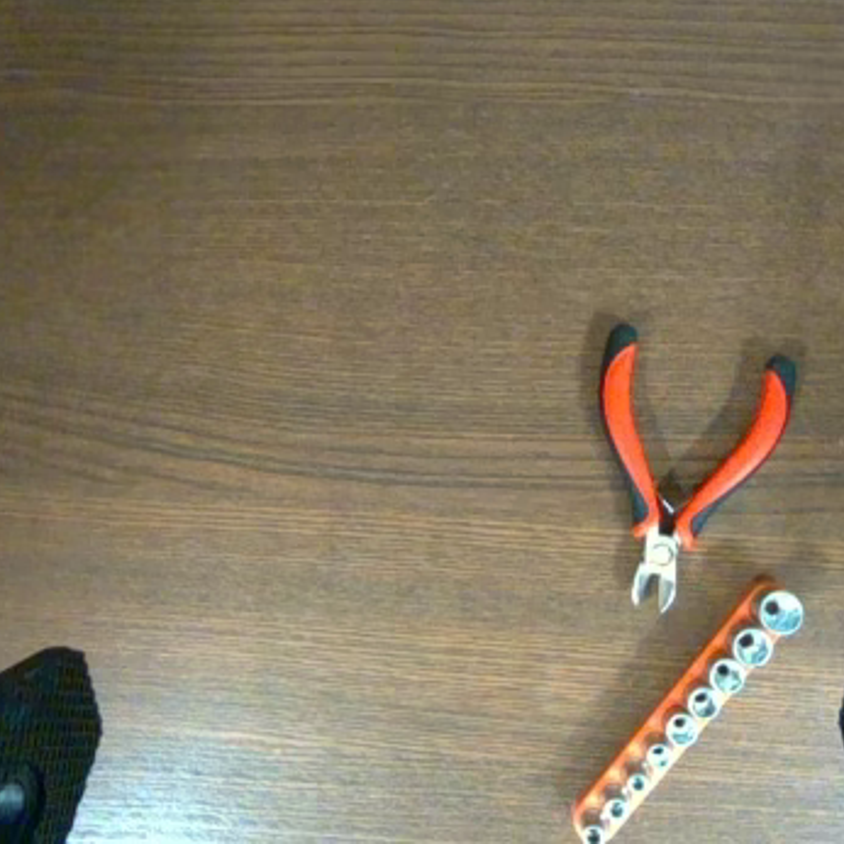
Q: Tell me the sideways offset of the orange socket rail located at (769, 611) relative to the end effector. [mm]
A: right by 111
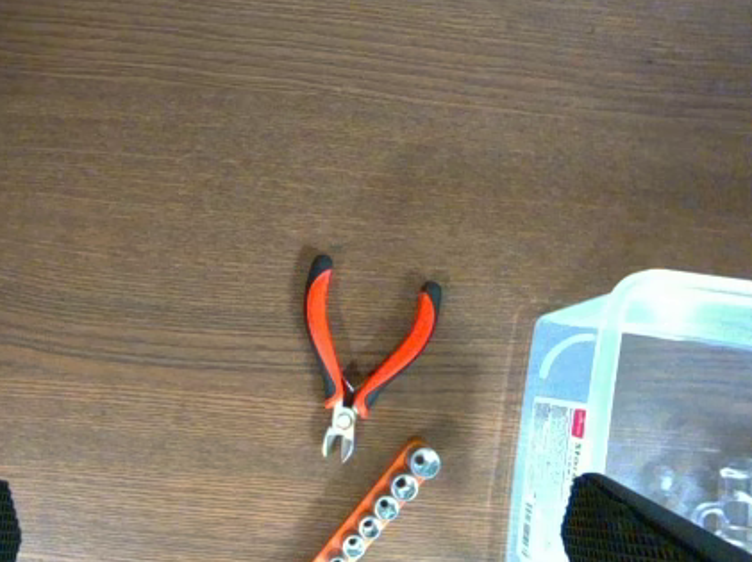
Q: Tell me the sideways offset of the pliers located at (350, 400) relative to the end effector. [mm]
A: right by 31
